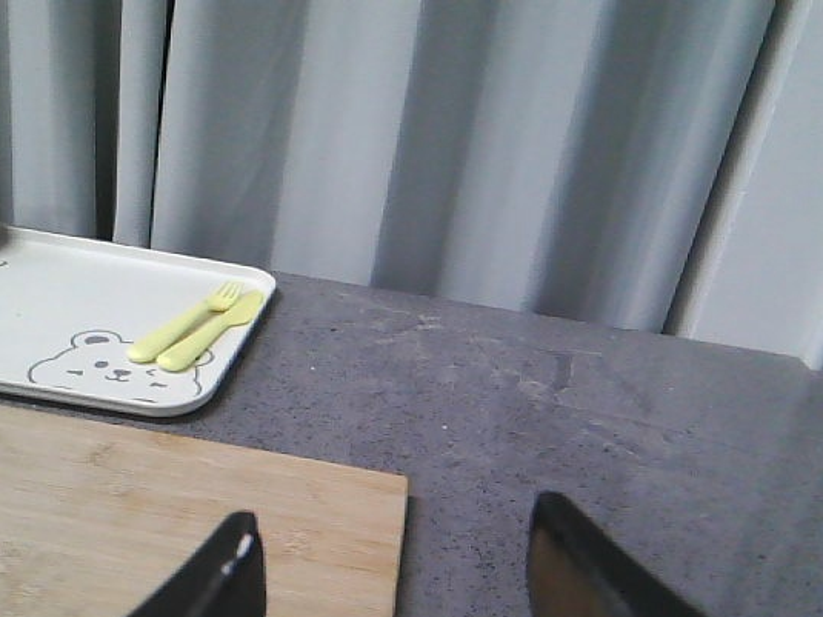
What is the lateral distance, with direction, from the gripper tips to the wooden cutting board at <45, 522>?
Roughly 171 mm to the left.
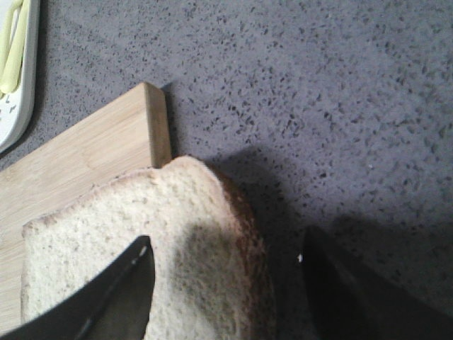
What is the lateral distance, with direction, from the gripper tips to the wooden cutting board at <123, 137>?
Roughly 61 mm to the left.
